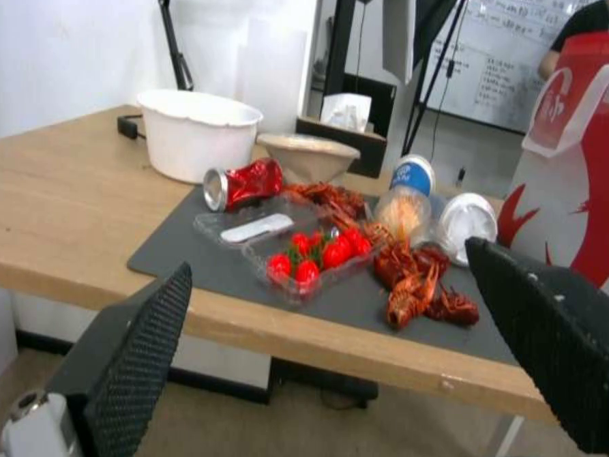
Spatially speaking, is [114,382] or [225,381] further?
[225,381]

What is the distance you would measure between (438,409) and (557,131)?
3.567 ft

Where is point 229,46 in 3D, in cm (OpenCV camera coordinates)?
(-18.7, -34.4, 83.7)

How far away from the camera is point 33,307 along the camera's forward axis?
1107 mm

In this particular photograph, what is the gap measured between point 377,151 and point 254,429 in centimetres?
78.7

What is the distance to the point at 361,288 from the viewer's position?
40.4 centimetres

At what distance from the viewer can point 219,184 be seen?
477mm

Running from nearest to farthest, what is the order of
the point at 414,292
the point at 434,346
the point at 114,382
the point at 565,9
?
the point at 114,382, the point at 434,346, the point at 414,292, the point at 565,9

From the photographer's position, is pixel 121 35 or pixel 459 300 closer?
pixel 459 300

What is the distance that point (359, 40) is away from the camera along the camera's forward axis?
2569 mm

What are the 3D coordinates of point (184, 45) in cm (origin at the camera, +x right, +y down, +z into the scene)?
(-30.5, -35.0, 84.3)

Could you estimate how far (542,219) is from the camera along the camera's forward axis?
52.6 cm

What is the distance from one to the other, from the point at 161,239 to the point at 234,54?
557mm

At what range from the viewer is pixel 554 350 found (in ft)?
0.275

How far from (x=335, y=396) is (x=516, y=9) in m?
2.408

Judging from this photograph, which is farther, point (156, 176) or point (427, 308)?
point (156, 176)

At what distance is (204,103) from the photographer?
27.03 inches

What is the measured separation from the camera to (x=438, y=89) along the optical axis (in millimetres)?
2554

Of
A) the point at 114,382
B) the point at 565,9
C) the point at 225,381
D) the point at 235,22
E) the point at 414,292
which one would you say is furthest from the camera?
the point at 565,9

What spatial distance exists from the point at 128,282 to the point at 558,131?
1.977 ft

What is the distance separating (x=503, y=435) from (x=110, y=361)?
51.06 inches

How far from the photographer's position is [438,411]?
1330 mm

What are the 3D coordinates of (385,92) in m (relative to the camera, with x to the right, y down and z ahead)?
(0.667, -0.823, 2.709)
